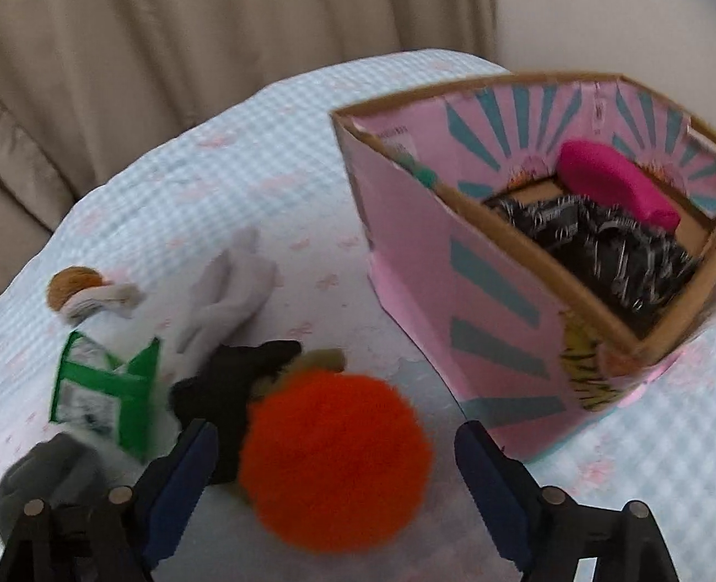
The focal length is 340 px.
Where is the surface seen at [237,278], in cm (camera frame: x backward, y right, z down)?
(-21.7, -8.1, -1.0)

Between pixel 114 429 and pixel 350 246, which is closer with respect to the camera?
pixel 114 429

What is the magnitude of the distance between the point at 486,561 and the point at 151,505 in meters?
0.122

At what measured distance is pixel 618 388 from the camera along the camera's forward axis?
58 millimetres

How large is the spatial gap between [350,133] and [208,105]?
0.568m

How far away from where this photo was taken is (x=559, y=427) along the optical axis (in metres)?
0.085

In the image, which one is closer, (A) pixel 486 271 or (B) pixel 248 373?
(A) pixel 486 271

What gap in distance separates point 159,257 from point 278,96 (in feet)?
0.961

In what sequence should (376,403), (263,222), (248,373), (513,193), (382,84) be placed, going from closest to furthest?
(376,403)
(248,373)
(513,193)
(263,222)
(382,84)

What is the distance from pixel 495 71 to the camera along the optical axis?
0.463 m

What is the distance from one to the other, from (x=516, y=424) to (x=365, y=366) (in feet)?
0.265

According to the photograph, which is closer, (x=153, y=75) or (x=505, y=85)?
(x=505, y=85)

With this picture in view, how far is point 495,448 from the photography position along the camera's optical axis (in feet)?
0.276

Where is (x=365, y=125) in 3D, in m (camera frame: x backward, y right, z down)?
(-0.153, 0.005, -0.082)

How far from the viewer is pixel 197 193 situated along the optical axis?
1.074 ft

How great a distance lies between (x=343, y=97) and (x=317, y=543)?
47.1 cm

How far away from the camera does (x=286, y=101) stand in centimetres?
40.7

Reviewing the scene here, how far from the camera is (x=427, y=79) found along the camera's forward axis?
0.432 meters

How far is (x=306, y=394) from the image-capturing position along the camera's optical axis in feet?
0.359

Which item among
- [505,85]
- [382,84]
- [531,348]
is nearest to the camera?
[531,348]

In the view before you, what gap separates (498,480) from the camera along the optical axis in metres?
0.072

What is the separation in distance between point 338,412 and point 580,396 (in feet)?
0.245

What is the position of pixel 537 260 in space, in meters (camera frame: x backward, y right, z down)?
(-0.070, 0.041, -0.008)
